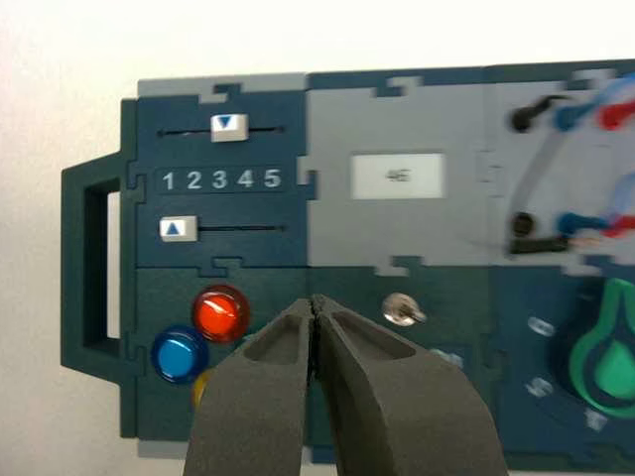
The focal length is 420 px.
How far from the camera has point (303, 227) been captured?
236 millimetres

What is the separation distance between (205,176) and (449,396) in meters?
0.193

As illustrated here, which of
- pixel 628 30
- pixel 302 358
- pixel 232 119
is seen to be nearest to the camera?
pixel 302 358

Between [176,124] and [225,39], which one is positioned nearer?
[176,124]

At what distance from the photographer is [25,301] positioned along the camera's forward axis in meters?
0.326

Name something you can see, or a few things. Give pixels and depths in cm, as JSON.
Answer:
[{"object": "bottom slider", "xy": [178, 228], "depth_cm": 22.3}, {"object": "green knob", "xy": [620, 362], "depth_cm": 21.0}, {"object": "toggle switch", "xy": [403, 310], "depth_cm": 23.0}]

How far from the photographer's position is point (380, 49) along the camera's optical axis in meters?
0.324

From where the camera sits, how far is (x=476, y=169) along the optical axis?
0.772 feet

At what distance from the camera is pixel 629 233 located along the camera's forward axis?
0.761 feet

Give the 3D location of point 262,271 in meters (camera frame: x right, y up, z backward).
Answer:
(-0.031, -0.019, -0.235)

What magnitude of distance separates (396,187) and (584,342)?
0.118 m

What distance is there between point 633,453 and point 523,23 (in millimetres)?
288

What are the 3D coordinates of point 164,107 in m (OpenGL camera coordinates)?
(-0.089, 0.076, -0.238)

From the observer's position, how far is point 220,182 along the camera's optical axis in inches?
9.31

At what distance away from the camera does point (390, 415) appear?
72mm

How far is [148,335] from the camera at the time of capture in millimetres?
236

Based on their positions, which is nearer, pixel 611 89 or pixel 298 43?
pixel 611 89

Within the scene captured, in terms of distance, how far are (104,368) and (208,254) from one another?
91 mm
